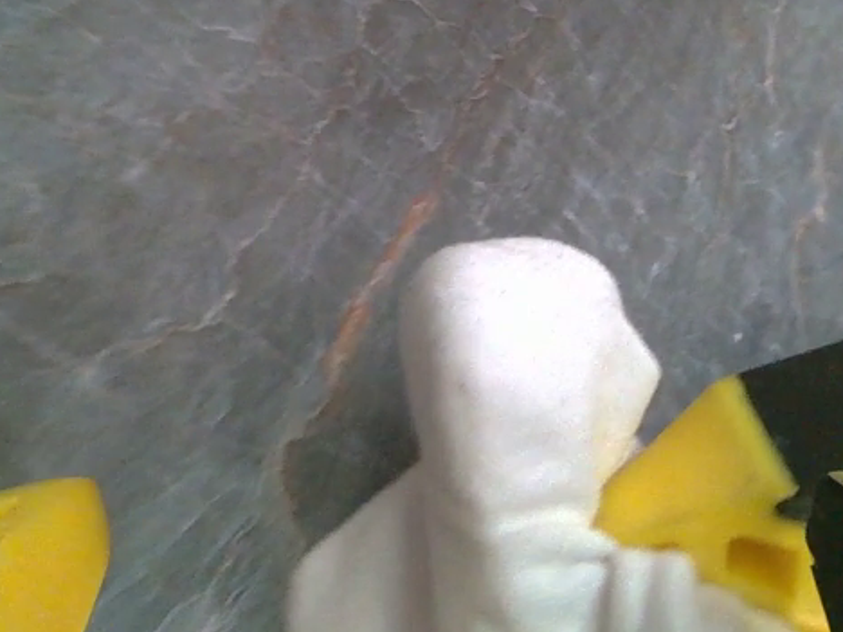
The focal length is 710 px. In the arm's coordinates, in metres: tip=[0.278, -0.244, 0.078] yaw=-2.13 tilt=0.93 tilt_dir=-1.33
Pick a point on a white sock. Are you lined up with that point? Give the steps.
White sock: pixel (510, 393)
Where the gripper would land, going straight down: (233, 462)
Error right in the picture ~ 0.022 m
Error up in the picture ~ 0.015 m
Picture right, in the arm's axes = (cos(yaw), sin(yaw)) = (cos(-2.13), sin(-2.13)) = (-0.531, -0.848)
Picture up, in the arm's axes = (-sin(yaw), cos(yaw)) = (0.848, -0.531)
Move = error right * picture right + error up * picture up = 0.022 * (-0.531, -0.848) + 0.015 * (0.848, -0.531) = (0.001, -0.027) m
Target = tip + move = (0.278, -0.244) + (0.001, -0.027) = (0.279, -0.271) m
Distance to move = sqrt(0.001**2 + (-0.027)**2) = 0.027 m
Lined up (within 0.02 m)? 0.027 >= 0.02, so no
